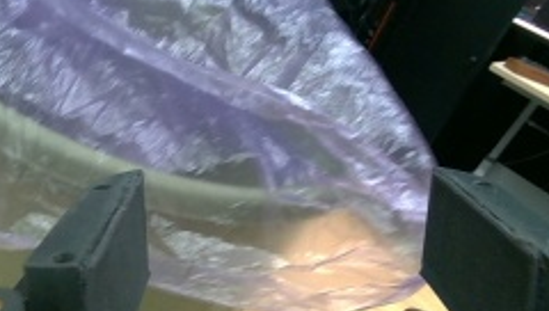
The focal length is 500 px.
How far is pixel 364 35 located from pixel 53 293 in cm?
215.8

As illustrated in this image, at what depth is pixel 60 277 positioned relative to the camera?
6.3cm

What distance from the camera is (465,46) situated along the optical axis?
169.2 cm

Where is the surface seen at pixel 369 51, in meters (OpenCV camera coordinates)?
(0.396, -0.438, 2.135)

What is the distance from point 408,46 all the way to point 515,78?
1.770 feet

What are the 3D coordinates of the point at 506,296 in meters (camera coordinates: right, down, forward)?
(0.035, 0.021, 0.077)

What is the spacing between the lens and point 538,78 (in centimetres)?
153.2

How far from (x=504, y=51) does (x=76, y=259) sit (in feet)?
6.41

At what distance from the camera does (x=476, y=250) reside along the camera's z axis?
0.277 feet

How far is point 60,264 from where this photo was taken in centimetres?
6.4

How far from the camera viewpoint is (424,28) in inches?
73.99

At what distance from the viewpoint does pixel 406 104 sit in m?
1.90

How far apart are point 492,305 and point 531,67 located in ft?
5.49

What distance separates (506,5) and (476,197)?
5.578ft

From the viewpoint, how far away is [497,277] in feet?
0.26

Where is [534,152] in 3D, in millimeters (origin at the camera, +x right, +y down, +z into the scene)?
(975, -12, 1934)

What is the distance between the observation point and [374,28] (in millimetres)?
2106
